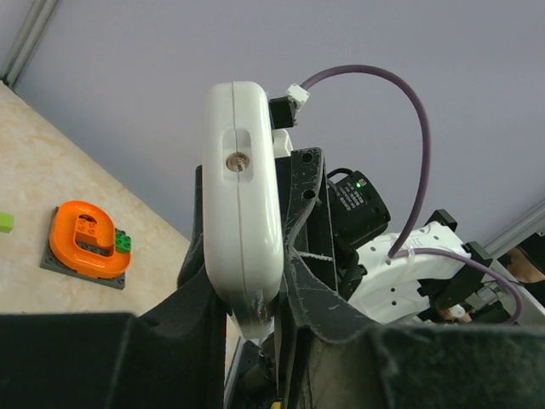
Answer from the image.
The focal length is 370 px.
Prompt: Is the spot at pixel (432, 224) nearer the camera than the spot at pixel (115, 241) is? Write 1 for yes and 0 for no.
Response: 1

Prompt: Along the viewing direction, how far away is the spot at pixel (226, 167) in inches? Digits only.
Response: 3.3

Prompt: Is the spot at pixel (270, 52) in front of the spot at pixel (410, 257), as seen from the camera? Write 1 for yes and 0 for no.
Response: 0

